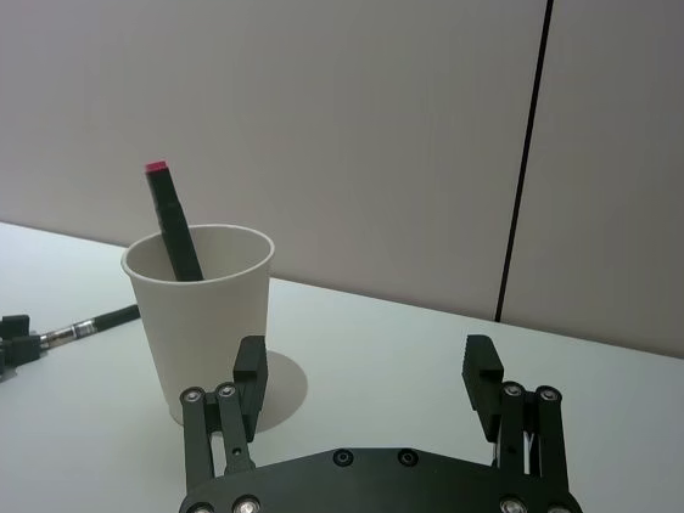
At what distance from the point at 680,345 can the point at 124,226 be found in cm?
56.8

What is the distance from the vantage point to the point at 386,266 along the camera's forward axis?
1.500 feet

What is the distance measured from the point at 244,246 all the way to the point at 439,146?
0.186 meters

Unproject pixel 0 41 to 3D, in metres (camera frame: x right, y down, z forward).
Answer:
(-0.377, -0.238, 0.514)

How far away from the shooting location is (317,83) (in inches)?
16.16

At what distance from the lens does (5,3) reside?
49.2 cm

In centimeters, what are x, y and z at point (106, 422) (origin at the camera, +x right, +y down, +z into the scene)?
(-15.3, 10.8, 30.8)

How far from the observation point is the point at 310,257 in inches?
19.01

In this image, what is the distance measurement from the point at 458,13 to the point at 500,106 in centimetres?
7.6

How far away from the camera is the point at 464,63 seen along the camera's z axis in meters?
0.364

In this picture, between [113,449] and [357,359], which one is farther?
[357,359]

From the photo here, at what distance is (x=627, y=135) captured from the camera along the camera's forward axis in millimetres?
344

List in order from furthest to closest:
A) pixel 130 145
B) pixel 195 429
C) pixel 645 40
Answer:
pixel 130 145 → pixel 645 40 → pixel 195 429

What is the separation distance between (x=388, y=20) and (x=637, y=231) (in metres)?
0.252

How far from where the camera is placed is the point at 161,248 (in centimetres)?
30.5

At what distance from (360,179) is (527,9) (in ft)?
0.601

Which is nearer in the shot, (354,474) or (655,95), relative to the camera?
(354,474)

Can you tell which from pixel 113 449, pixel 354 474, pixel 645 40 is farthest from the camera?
pixel 645 40

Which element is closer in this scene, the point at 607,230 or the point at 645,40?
the point at 645,40

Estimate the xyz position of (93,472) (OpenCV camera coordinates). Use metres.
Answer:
(-0.143, 0.124, 0.272)

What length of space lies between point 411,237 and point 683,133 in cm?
21.5

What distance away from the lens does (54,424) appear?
11.96 inches

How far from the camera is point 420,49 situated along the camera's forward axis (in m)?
0.370
